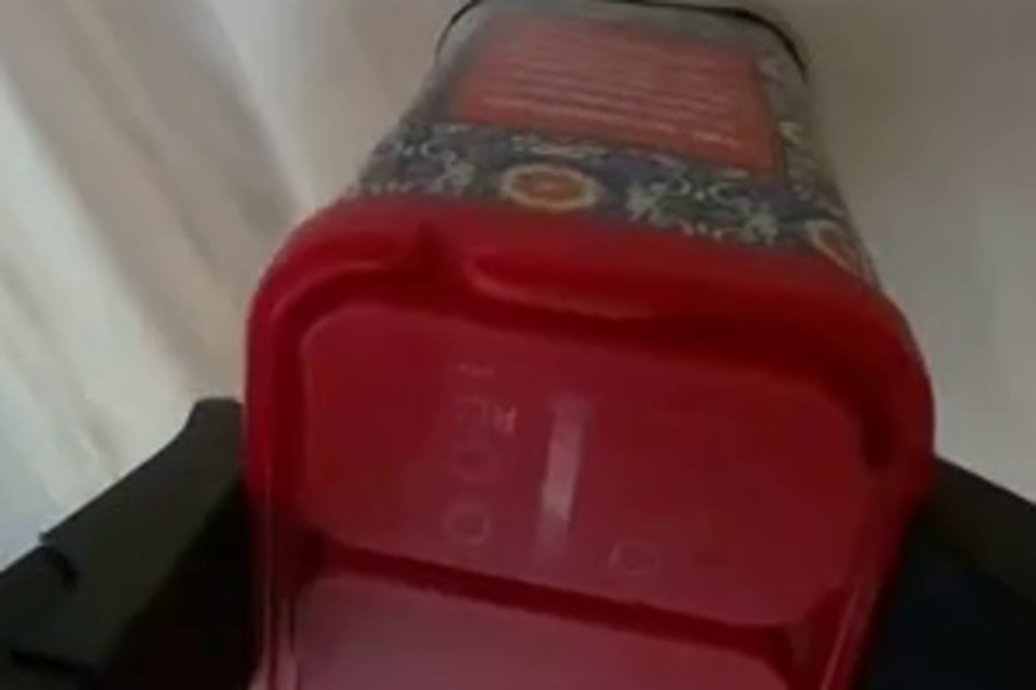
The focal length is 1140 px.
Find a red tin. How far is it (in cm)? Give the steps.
Pixel: (582, 460)
Edges: (246, 432), (932, 432)
Size in pixels = 932 - 246 = 686 px
Physical size ≈ 4.9 cm
Depth = focal length * physical size / size in pixels = 1140 * 4.9 / 686 = 8.1 cm
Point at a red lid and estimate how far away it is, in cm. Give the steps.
Pixel: (334, 425)
Edges: (260, 537), (894, 537)
Size in pixels = 894 - 260 = 634 px
Physical size ≈ 4.6 cm
Depth = focal length * physical size / size in pixels = 1140 * 4.6 / 634 = 8.3 cm
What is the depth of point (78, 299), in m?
0.196
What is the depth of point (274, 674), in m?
0.092
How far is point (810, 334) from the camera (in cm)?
7.6
